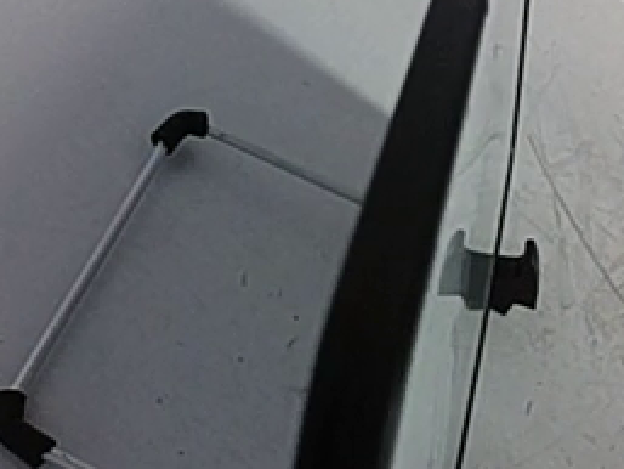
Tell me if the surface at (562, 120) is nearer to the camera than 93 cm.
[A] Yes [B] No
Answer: A
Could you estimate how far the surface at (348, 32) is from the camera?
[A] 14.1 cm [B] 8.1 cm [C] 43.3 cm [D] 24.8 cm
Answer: C
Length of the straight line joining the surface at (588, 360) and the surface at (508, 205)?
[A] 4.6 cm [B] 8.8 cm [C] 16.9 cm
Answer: B
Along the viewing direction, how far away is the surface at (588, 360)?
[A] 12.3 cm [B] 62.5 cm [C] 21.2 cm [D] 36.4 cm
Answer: D
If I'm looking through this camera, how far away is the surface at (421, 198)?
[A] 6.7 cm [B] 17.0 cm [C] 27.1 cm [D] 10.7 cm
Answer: A
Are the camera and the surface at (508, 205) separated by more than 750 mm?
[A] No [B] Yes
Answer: A
